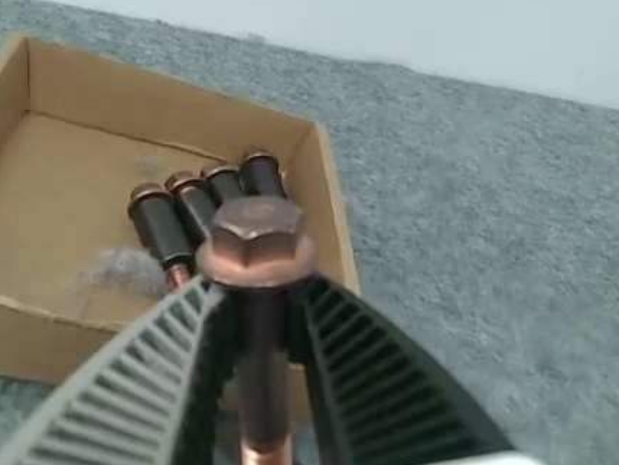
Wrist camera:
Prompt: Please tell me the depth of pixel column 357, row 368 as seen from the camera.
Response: Somewhere near 0.096 m.

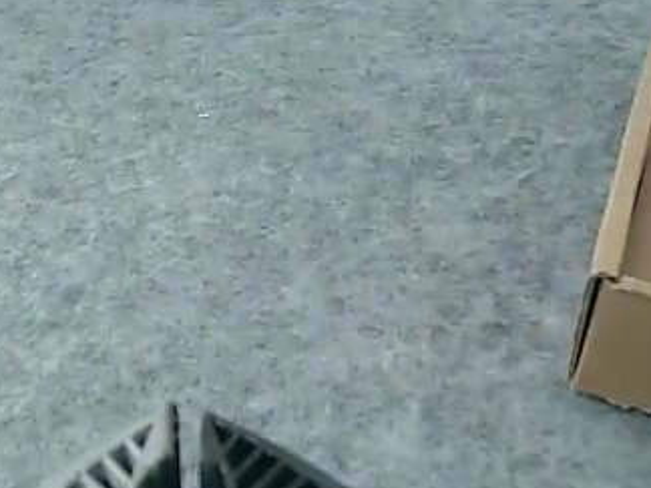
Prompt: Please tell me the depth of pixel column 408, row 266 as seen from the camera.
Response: Somewhere near 0.264 m.

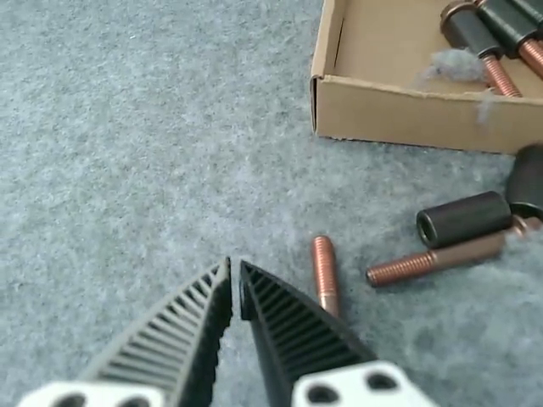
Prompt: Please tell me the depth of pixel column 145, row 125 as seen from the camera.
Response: Somewhere near 0.231 m.

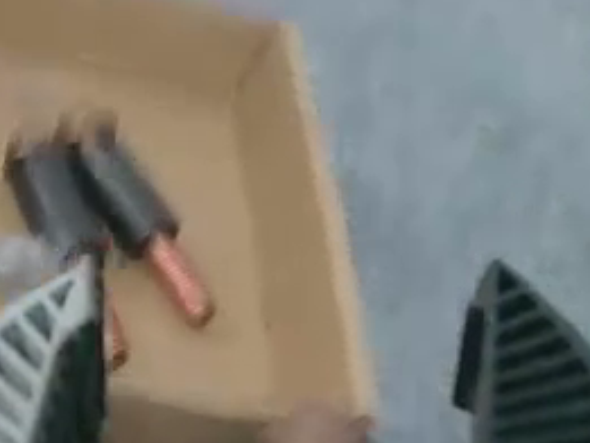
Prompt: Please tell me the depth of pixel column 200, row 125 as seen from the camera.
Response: Somewhere near 0.330 m.

